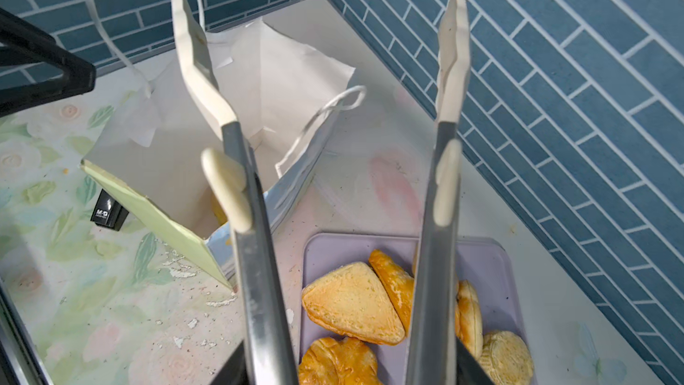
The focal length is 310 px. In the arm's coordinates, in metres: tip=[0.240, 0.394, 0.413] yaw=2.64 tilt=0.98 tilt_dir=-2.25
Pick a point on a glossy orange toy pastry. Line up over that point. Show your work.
Glossy orange toy pastry: at (338, 365)
Where the gripper would land: (268, 345)
Offset right in the picture: about 0.090 m
Offset up in the picture: about -0.023 m
Picture right, in the arm's axes = (cos(yaw), sin(yaw)) = (cos(2.64), sin(2.64)) = (-0.877, 0.481)
Picture up, in the arm's axes = (-sin(yaw), cos(yaw)) = (-0.481, -0.877)
Move = offset right * picture right + offset up * picture up = 0.090 * (-0.877, 0.481) + (-0.023) * (-0.481, -0.877) = (-0.068, 0.063) m
New position = tip + move = (0.240, 0.394) + (-0.068, 0.063) = (0.172, 0.457) m
Distance to move = sqrt((-0.068)^2 + 0.063^2) = 0.093 m
Lined up already (within 0.02 m)? 0.093 >= 0.02, so no
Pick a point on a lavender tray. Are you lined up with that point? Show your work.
Lavender tray: at (332, 249)
Where the gripper would land: (268, 345)
Offset right in the picture: about 0.089 m
Offset up in the picture: about 0.127 m
Picture right, in the arm's axes = (cos(yaw), sin(yaw)) = (cos(2.64), sin(2.64)) = (-0.877, 0.481)
Picture up, in the arm's axes = (-sin(yaw), cos(yaw)) = (-0.481, -0.877)
Move = offset right * picture right + offset up * picture up = 0.089 * (-0.877, 0.481) + 0.127 * (-0.481, -0.877) = (-0.139, -0.069) m
New position = tip + move = (0.240, 0.394) + (-0.139, -0.069) = (0.101, 0.325) m
Distance to move = sqrt((-0.139)^2 + (-0.069)^2) = 0.155 m
Lined up (within 0.02 m)? 0.155 >= 0.02, so no
